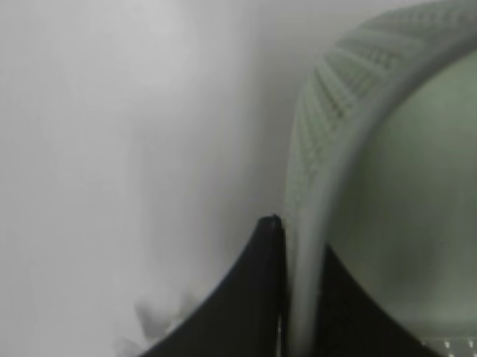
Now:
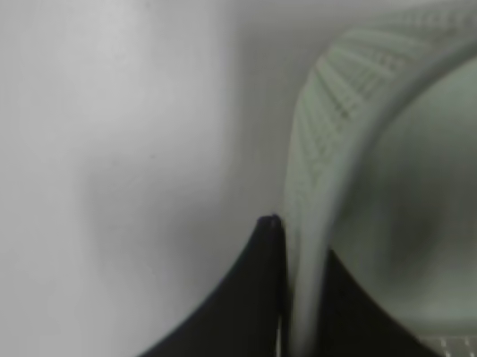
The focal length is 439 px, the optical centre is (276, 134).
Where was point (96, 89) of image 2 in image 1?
out of view
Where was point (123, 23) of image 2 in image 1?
out of view
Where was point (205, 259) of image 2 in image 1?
[314, 53]
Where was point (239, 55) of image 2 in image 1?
out of view
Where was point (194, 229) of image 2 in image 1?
[306, 24]
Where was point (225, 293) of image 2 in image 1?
on the gripper
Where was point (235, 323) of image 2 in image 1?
on the gripper
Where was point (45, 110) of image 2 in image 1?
out of view
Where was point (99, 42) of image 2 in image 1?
out of view
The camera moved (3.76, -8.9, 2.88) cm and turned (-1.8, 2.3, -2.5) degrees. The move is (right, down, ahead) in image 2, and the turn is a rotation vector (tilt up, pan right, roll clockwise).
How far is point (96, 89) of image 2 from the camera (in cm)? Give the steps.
Same point in image 1: out of view, so can't triangulate
Depth ≈ 14.1 cm
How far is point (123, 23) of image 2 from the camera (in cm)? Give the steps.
Same point in image 1: out of view, so can't triangulate
Depth ≈ 13.6 cm
